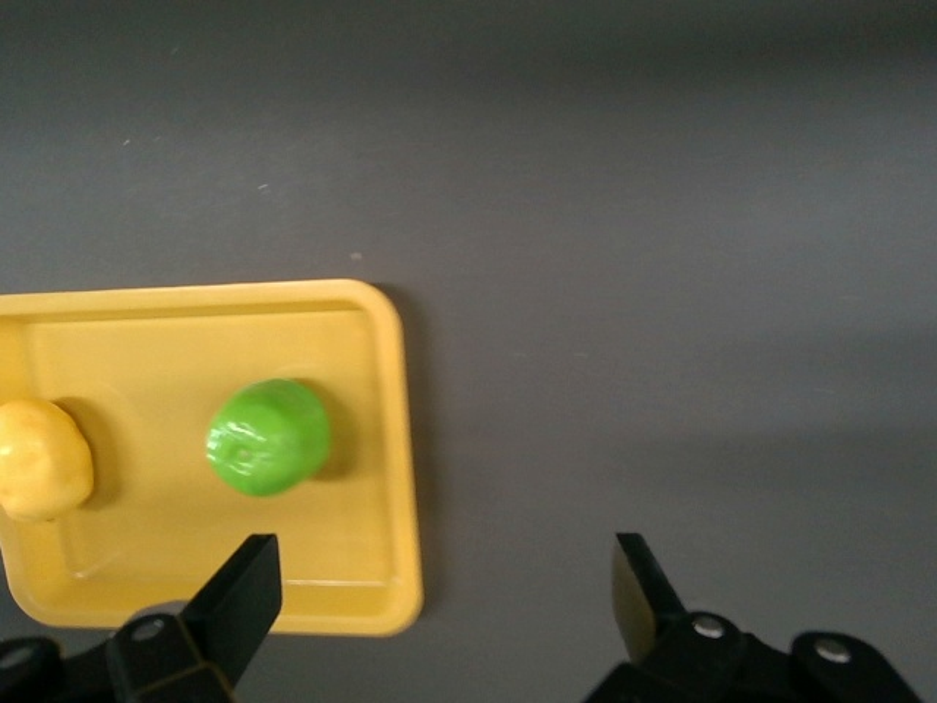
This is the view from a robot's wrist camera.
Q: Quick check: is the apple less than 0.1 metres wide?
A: yes
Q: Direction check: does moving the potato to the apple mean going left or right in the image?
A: right
